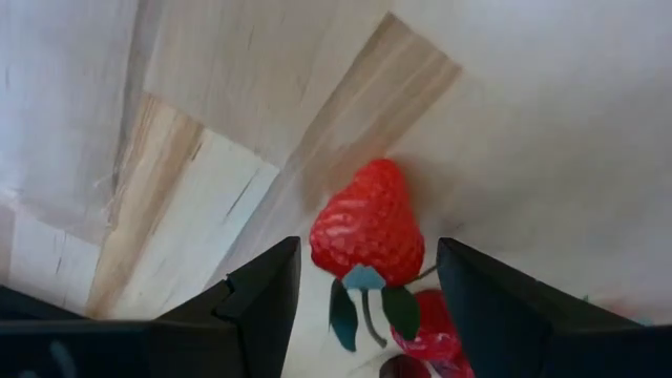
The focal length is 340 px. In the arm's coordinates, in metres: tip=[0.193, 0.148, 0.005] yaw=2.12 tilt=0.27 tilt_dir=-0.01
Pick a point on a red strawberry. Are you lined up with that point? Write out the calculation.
Red strawberry: pixel (366, 227)
Going straight down, the gripper lands at: (370, 251)
Error right in the image ≈ -0.001 m
Error up in the image ≈ 0.018 m
Image right, in the arm's axes = (cos(yaw), sin(yaw)) = (cos(2.12), sin(2.12)) = (-0.522, 0.853)
Image up, in the arm's axes = (-sin(yaw), cos(yaw)) = (-0.853, -0.522)
Move = error right × image right + error up × image up = -0.001 × (-0.522, 0.853) + 0.018 × (-0.853, -0.522) = (-0.015, -0.010) m
New position = tip + move = (0.193, 0.148) + (-0.015, -0.010) = (0.178, 0.138) m
Length of the move = √((-0.015)² + (-0.010)²) = 0.018 m
Lined up (within 0.02 m)? 0.018 < 0.02, so yes
